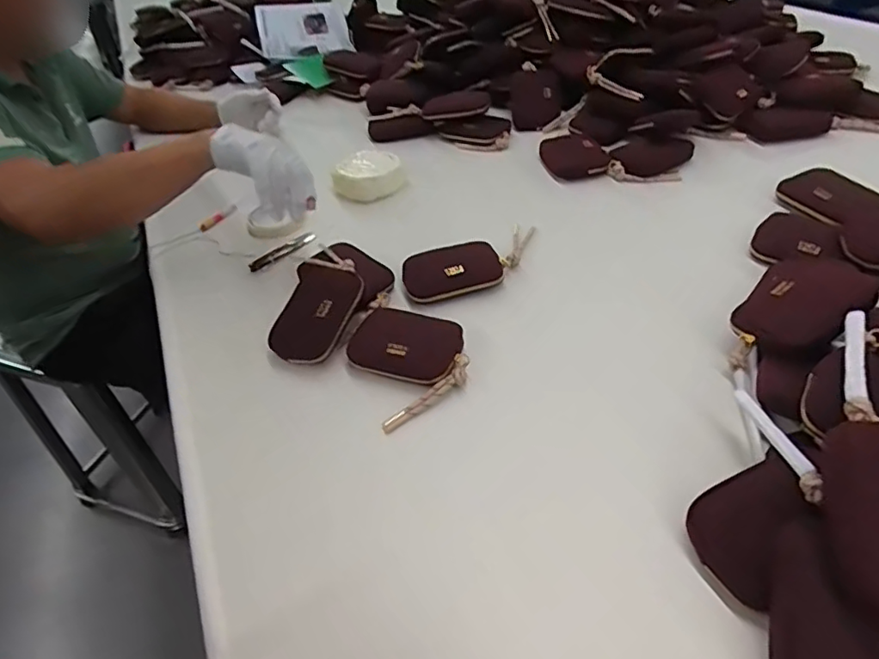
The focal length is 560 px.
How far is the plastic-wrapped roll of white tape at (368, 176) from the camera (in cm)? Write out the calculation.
Edges: (331, 176), (406, 176)
True size: about 11.9 cm
Size in pixels = 406 - 331 = 75 px
Distance from the camera = focal length * true size / size in pixels = 560 * 11.9 / 75 = 88.9 cm
